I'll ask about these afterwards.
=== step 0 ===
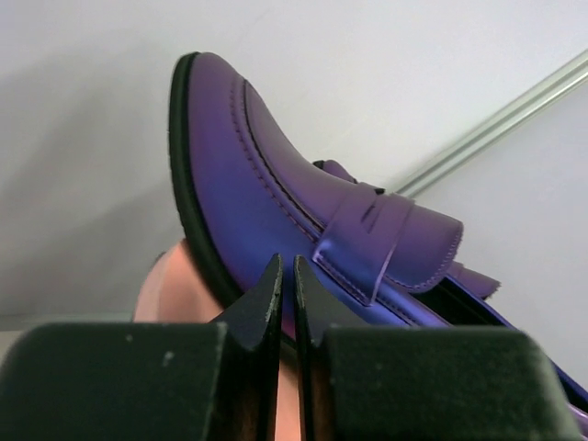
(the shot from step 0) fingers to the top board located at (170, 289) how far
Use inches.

2 in

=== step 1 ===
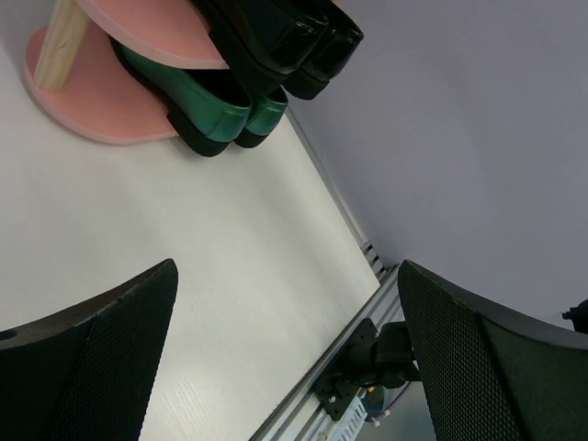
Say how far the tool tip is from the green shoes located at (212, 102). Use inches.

15 in

